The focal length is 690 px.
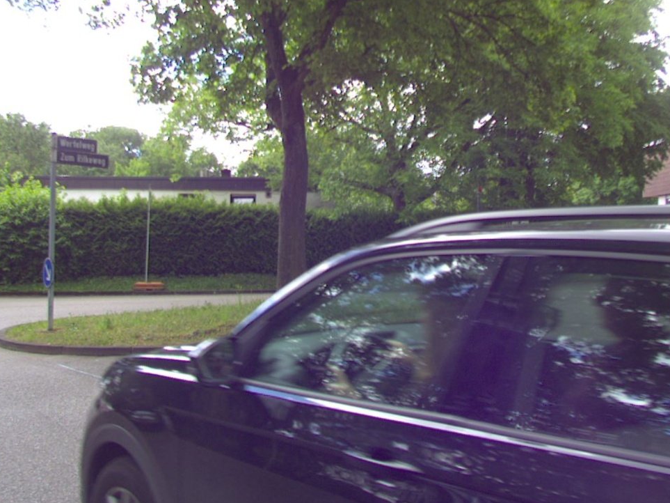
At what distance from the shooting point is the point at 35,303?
17.1m

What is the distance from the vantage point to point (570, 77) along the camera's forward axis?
42.8ft

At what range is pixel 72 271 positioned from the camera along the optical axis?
2043 centimetres

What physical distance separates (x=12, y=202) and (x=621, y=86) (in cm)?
2060

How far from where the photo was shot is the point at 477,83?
15.7 meters

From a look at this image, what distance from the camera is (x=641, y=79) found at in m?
23.7

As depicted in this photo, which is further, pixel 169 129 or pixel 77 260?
pixel 169 129

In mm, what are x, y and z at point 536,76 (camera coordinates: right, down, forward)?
(4051, -3426, 14032)

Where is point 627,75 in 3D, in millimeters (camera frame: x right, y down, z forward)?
(9412, -5490, 22451)

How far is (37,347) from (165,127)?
71.1 ft

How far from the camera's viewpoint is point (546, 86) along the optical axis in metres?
13.0

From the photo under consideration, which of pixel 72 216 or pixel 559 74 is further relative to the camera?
pixel 72 216

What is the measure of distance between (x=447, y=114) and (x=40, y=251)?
12.1 metres

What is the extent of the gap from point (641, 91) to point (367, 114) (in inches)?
390

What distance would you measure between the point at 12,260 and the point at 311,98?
1181 cm

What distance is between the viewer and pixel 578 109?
45.2 feet

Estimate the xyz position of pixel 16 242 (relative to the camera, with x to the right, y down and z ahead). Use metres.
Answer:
(-9.14, -0.25, 19.64)

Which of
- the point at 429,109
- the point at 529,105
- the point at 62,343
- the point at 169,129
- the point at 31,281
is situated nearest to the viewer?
the point at 62,343

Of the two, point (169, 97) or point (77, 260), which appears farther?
point (77, 260)

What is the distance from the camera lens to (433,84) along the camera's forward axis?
17123 mm

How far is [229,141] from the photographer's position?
30.8 metres

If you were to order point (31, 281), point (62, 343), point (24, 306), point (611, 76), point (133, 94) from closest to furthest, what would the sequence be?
point (62, 343), point (24, 306), point (133, 94), point (31, 281), point (611, 76)

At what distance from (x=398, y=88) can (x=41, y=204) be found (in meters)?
10.8
